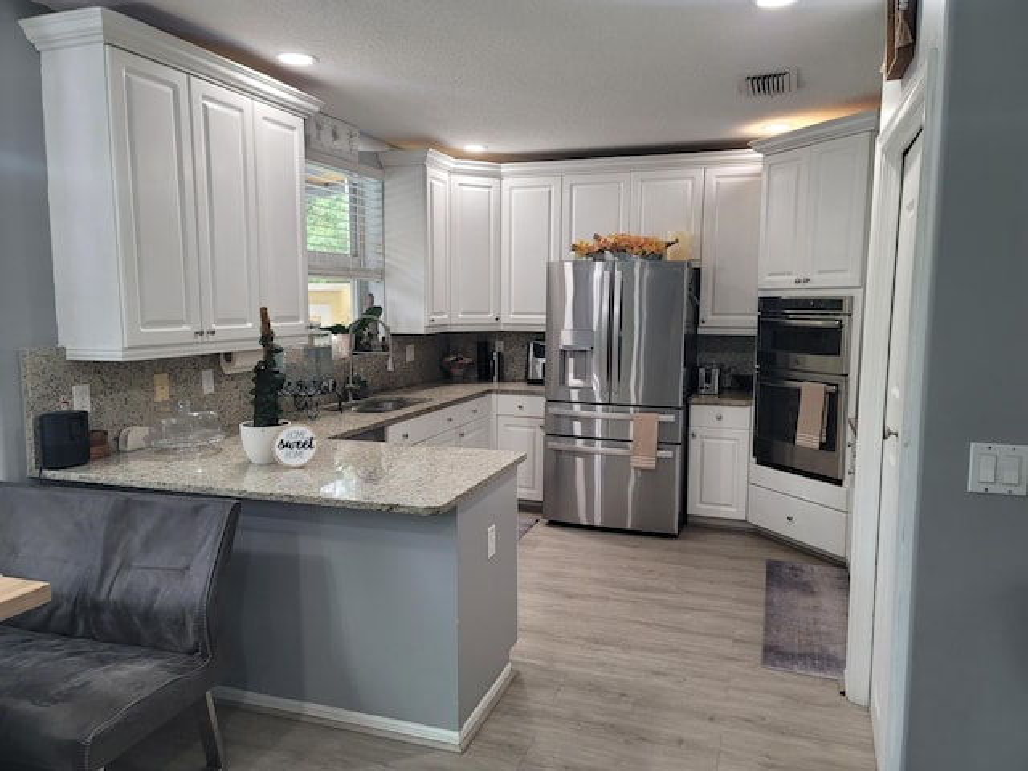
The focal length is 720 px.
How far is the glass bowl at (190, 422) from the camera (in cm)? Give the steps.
Opposite edges: (149, 427), (221, 427)
Real size ≈ 31.1 cm
Size in pixels = 221 - 149 = 72 px
Depth = focal length · real size / size in pixels = 720 · 31.1 / 72 = 311.0 cm
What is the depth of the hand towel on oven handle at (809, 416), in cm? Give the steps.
Opposite edges: (815, 382), (809, 448)
Real size ≈ 37.5 cm
Size in pixels = √((815 - 809)² + (448 - 382)²) = 66 px
Depth = focal length · real size / size in pixels = 720 · 37.5 / 66 = 409.1 cm
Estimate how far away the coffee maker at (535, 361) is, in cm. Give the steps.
Opposite edges: (537, 339), (534, 383)
Real size ≈ 34.0 cm
Size in pixels = √((537 - 534)² + (383 - 339)²) = 44 px
Depth = focal length · real size / size in pixels = 720 · 34.0 / 44 = 556.4 cm
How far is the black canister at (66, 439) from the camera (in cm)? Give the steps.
Opposite edges: (62, 409), (62, 469)
Real size ≈ 21.6 cm
Size in pixels = 469 - 409 = 60 px
Depth = focal length · real size / size in pixels = 720 · 21.6 / 60 = 259.2 cm
